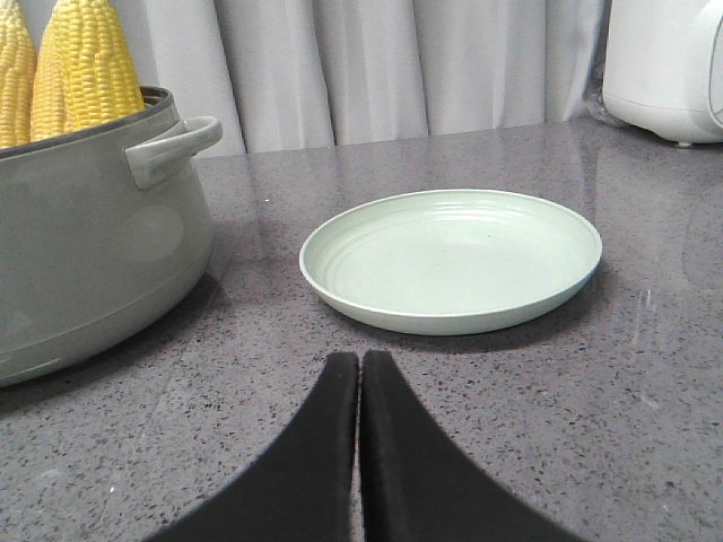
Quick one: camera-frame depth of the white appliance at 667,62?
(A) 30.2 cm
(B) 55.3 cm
B
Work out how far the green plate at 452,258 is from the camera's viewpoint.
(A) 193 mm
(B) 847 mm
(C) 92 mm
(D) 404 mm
D
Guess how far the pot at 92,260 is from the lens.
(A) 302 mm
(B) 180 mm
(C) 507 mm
A
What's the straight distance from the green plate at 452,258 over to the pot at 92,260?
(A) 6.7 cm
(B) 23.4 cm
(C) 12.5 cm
B
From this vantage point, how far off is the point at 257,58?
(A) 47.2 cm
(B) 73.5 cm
B
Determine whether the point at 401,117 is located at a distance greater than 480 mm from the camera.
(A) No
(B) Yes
B
